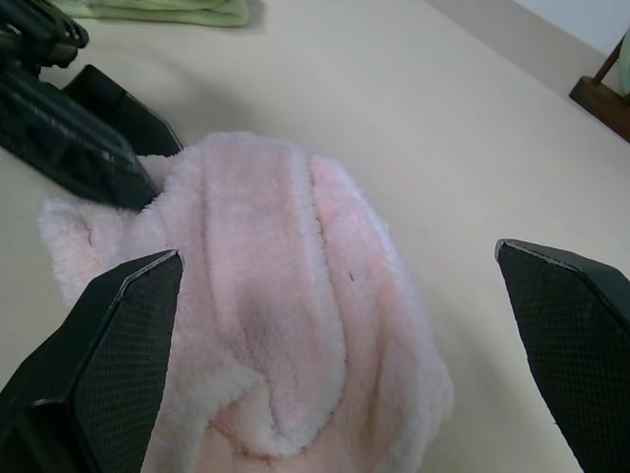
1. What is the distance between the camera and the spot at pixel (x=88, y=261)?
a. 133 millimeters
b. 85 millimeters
a. 133 millimeters
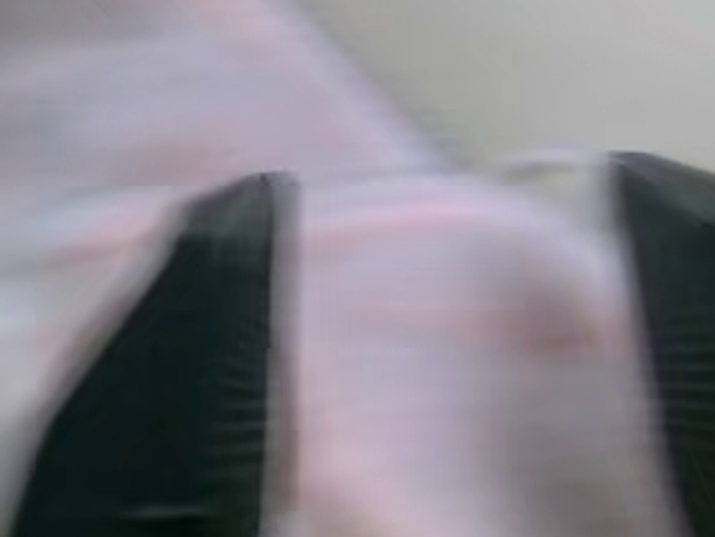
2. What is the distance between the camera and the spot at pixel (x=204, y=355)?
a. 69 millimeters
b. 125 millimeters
a. 69 millimeters
